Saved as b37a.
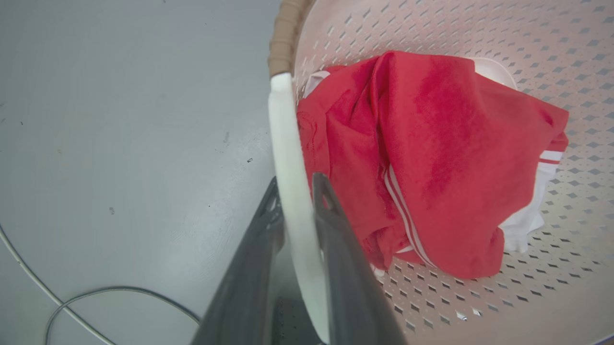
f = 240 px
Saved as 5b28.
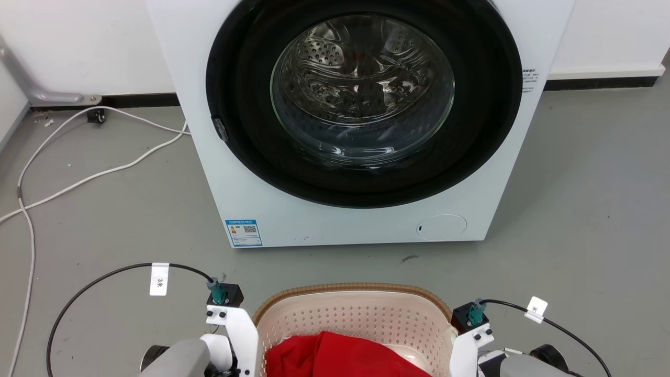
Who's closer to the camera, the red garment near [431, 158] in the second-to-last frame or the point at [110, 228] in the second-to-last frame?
red garment near [431, 158] in the second-to-last frame
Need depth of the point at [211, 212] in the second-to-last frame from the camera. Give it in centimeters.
40.1
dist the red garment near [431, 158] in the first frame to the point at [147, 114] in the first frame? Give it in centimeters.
43.9
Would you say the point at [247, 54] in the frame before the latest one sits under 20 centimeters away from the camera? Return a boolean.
false
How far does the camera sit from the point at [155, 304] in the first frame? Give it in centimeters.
36.1
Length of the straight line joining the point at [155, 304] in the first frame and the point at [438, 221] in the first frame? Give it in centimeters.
42.2
